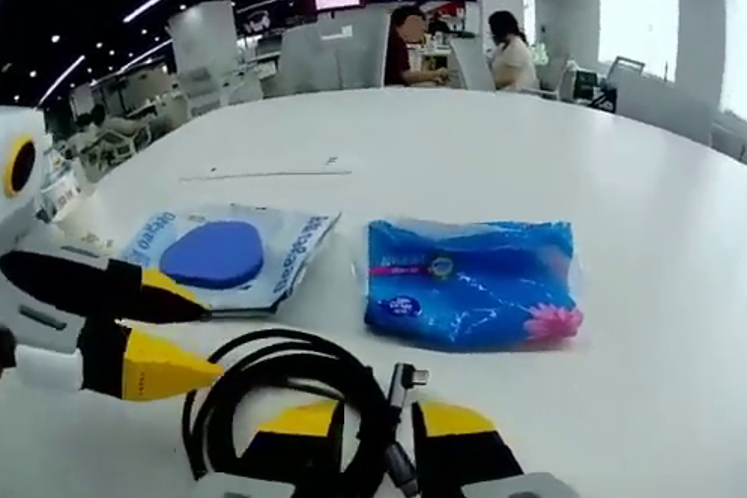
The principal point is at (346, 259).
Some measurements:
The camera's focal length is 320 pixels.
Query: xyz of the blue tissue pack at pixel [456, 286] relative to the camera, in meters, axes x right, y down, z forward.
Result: 0.053, 0.015, 0.190
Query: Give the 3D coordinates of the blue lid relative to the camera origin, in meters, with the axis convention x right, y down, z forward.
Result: -0.135, -0.007, 0.261
